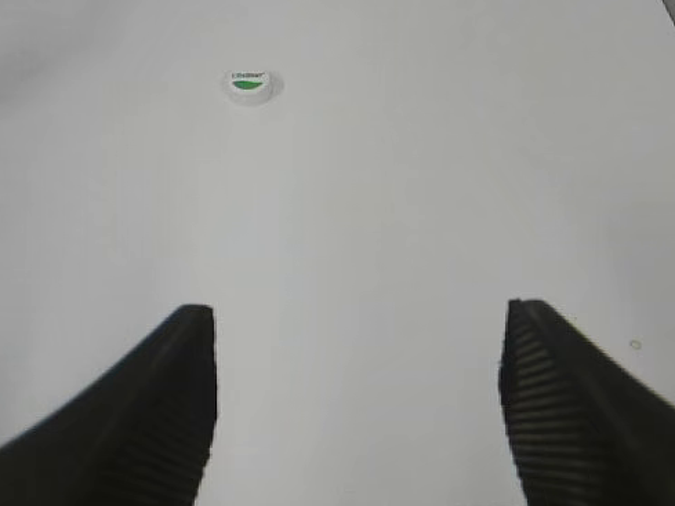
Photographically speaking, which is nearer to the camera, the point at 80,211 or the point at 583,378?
the point at 583,378

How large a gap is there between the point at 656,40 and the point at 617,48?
3.2 centimetres

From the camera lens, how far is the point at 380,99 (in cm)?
48.0

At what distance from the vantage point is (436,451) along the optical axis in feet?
1.122

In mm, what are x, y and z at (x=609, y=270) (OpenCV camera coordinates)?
(160, 11, 394)

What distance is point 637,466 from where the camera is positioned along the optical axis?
7.2cm

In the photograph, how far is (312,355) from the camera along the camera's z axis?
376 mm

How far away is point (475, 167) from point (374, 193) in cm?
7.1

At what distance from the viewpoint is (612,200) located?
0.423 meters

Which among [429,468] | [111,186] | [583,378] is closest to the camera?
[583,378]

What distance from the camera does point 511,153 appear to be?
44.9 cm

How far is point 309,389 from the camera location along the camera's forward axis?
1.200ft

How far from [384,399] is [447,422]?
34 millimetres

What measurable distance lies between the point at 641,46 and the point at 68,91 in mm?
420

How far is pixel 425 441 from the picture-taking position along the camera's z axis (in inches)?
13.58

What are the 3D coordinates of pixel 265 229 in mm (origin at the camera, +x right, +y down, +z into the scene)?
(-44, -15, 421)

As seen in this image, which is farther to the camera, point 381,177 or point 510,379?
point 381,177

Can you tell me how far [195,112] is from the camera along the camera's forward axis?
47.2cm

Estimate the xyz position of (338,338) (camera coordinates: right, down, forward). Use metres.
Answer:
(0.001, 0.047, 0.380)

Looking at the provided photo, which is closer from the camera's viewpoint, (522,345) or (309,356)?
(522,345)

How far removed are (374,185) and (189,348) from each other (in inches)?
13.49

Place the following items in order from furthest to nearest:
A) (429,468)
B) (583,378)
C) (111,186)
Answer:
(111,186), (429,468), (583,378)

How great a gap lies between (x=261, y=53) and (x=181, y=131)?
0.306 feet
